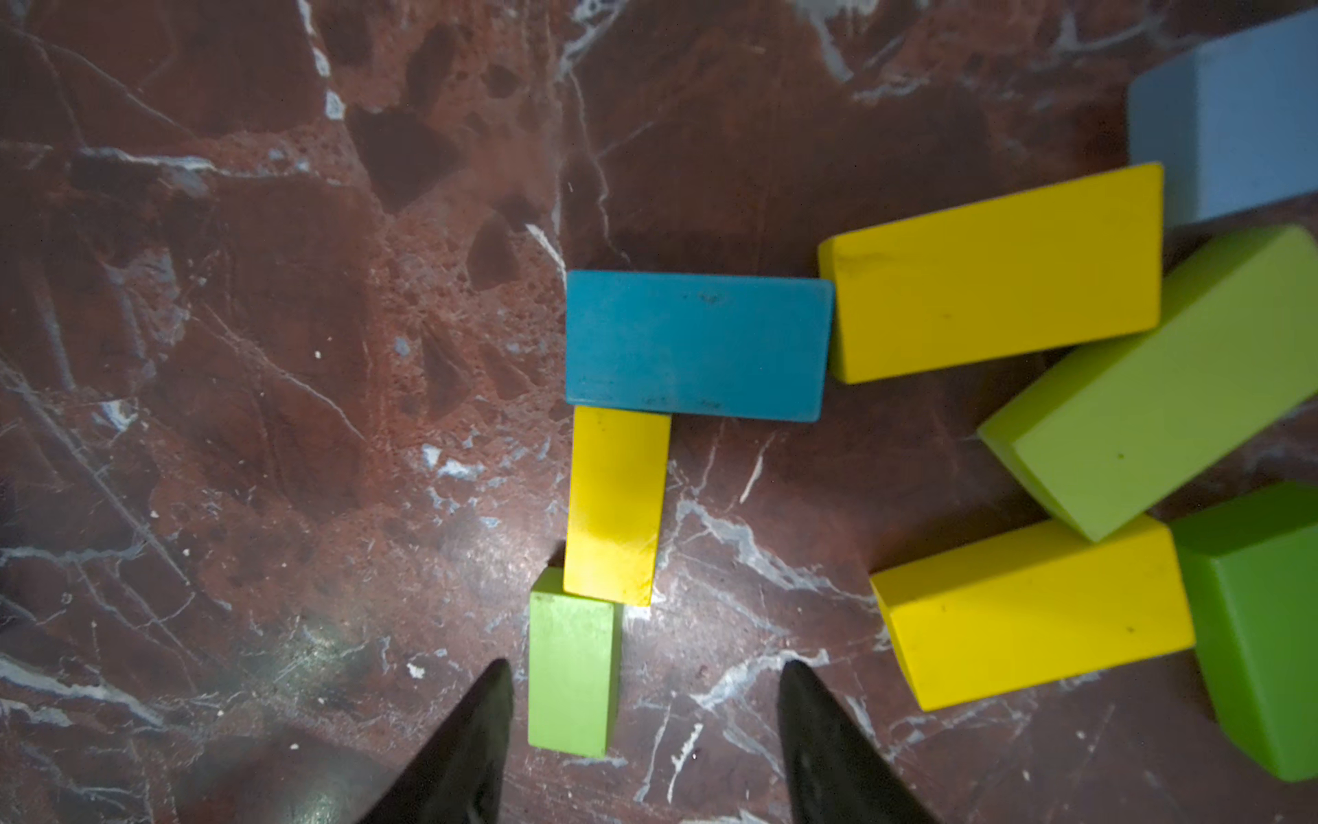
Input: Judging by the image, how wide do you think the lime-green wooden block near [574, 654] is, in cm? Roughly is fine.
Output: Approx. 3 cm.
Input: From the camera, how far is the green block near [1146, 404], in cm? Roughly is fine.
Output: Approx. 10 cm.
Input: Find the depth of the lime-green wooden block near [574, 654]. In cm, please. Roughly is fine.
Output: Approx. 13 cm.
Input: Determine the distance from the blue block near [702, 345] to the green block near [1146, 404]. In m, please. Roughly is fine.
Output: Approx. 0.09 m.
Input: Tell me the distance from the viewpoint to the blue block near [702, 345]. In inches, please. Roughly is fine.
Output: Approx. 4 in.
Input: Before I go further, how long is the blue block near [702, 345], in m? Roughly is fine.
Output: Approx. 0.06 m.
